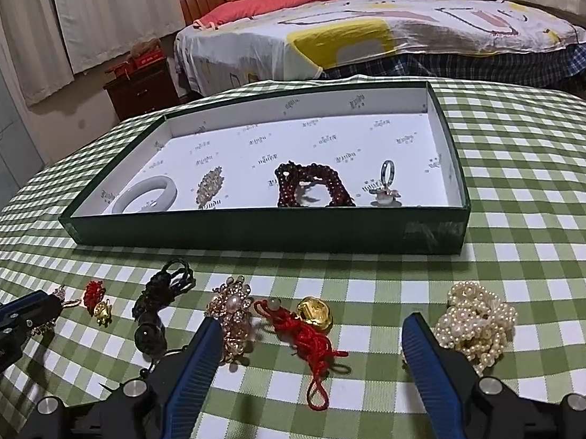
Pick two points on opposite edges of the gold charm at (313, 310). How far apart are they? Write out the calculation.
Actual size ~ 1.9 cm
Opposite edges: (299, 303), (332, 321)
Apparent size = sqrt((332 - 299)**2 + (321 - 303)**2) = 38 px
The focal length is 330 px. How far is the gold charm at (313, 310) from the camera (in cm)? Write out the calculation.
Depth = focal length * actual size / apparent size = 330 * 1.9 / 38 = 16.5 cm
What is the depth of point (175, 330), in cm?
17.2
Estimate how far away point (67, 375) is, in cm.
15.6
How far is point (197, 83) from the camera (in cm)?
160.8
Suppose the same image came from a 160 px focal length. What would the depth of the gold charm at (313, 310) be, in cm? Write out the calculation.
Depth = focal length * actual size / apparent size = 160 * 1.9 / 38 = 8.0 cm
